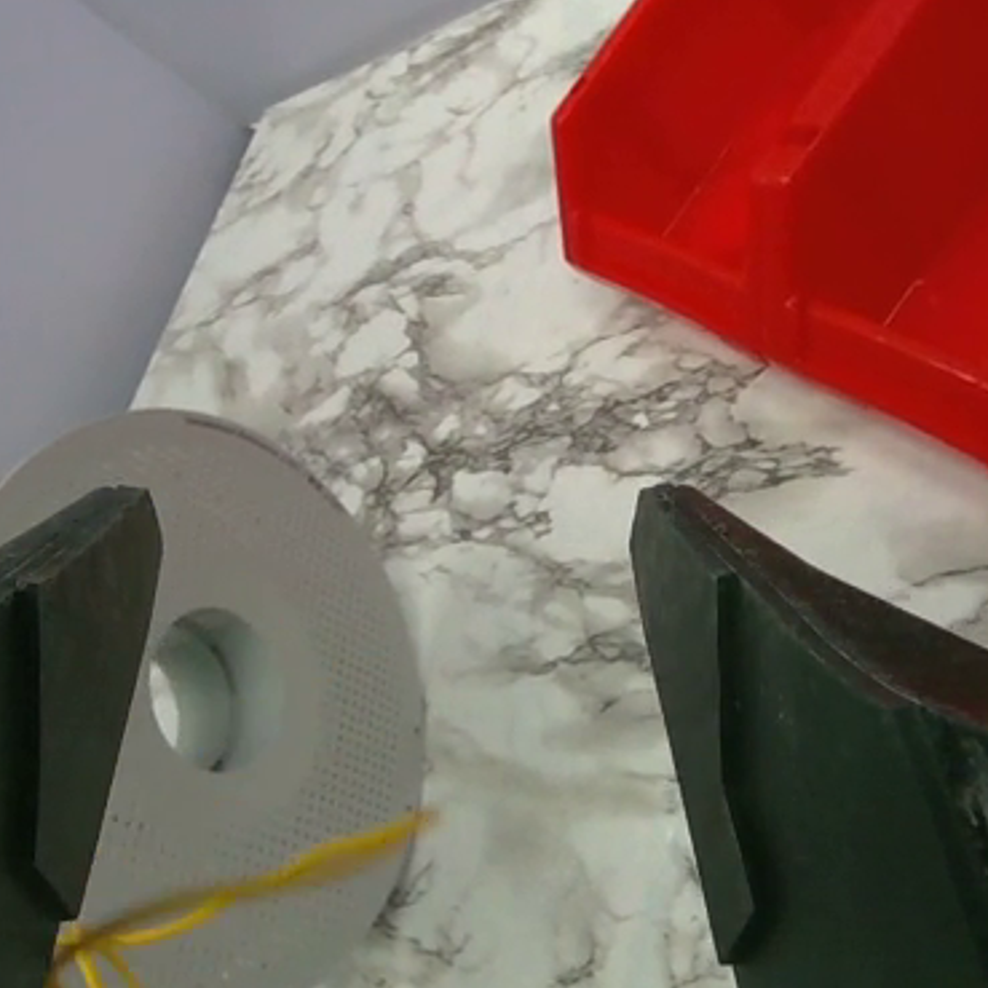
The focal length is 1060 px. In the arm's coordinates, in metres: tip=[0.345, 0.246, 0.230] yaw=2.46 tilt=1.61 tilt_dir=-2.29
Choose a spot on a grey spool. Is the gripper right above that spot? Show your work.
Grey spool: at (269, 697)
Going straight down, the gripper lands at: (971, 875)
Gap right in the picture ≈ -0.196 m
Gap up in the picture ≈ 0.088 m
Picture right, in the arm's axes = (cos(yaw), sin(yaw)) = (cos(2.46), sin(2.46)) = (-0.777, 0.630)
Picture up, in the arm's axes = (-sin(yaw), cos(yaw)) = (-0.630, -0.777)
Move = gap right · picture right + gap up · picture up = -0.196 · (-0.777, 0.630) + 0.088 · (-0.630, -0.777) = (0.097, -0.192) m
Target = tip + move = (0.345, 0.246) + (0.097, -0.192) = (0.442, 0.054) m
Length of the move = √(0.097² + (-0.192)²) = 0.215 m
Lined up (within 0.02 m)? 0.215 ≥ 0.02, so no
